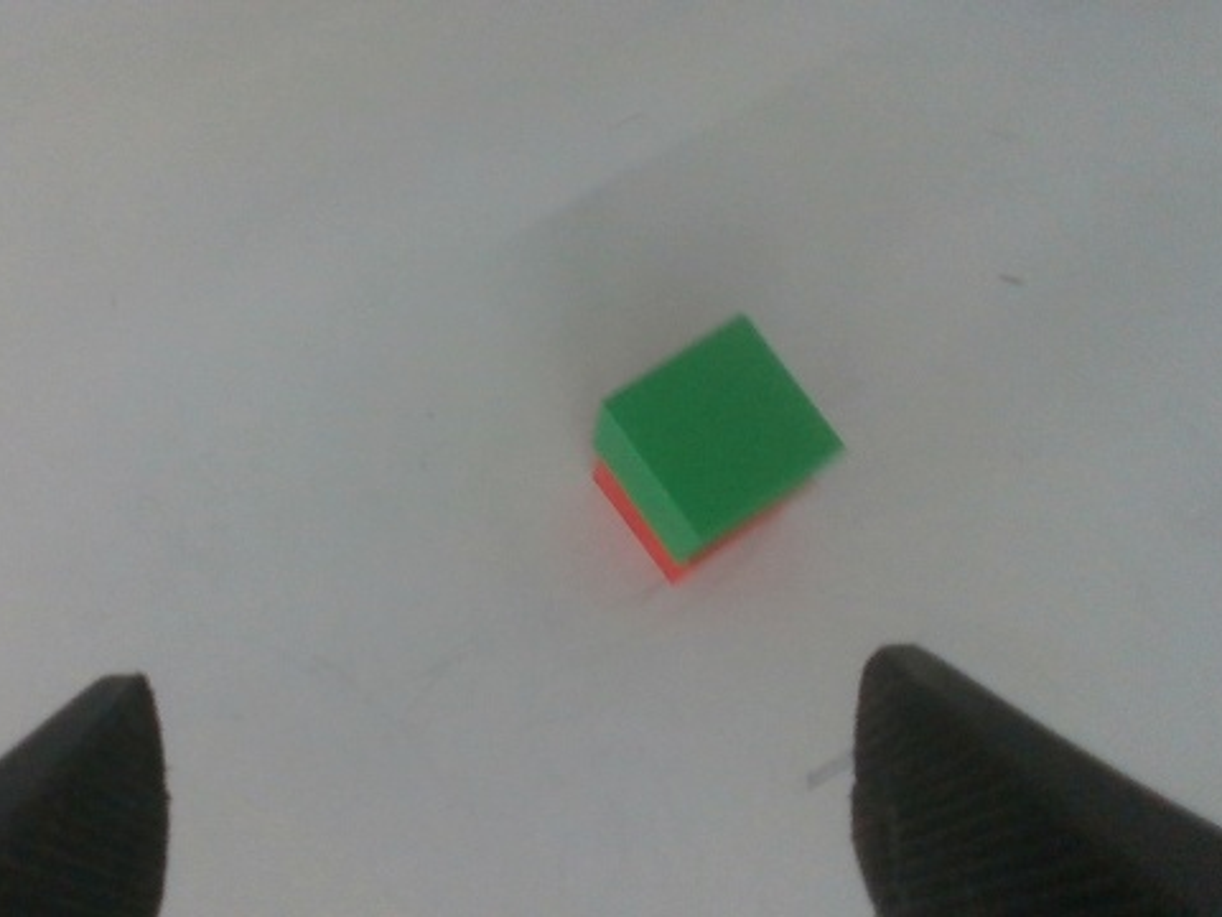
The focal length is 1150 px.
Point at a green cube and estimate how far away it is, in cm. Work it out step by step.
Position in the image: (719, 436)
Endpoints: (663, 365), (761, 508)
Span in the image = sqrt((761 - 663)^2 + (508 - 365)^2) = 173 px
Physical span ≈ 4.5 cm
Distance = focal length * physical span / span in the image = 1150 * 4.5 / 173 = 29.9 cm
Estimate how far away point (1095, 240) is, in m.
0.424
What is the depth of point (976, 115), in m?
0.442
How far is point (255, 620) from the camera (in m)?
0.416
